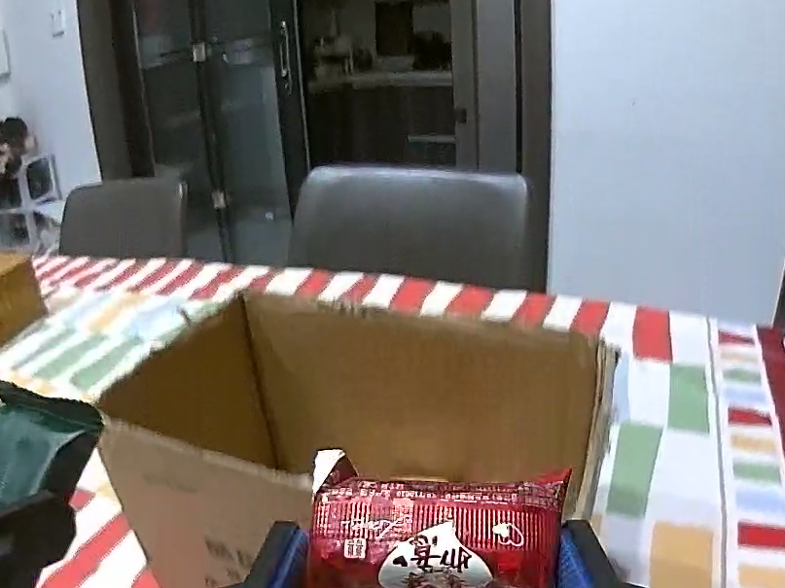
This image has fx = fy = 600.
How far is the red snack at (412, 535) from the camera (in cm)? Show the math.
Actual span ~ 4.6 cm
Edge pixels: (311, 527), (557, 548)
Span in pixels = sqrt((557 - 311)**2 + (548 - 527)**2) = 247 px
Distance from the camera = focal length * actual span / span in pixels = 600 * 4.6 / 247 = 11.2 cm
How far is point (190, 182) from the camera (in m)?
1.906
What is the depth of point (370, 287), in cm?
73.1
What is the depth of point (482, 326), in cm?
32.4
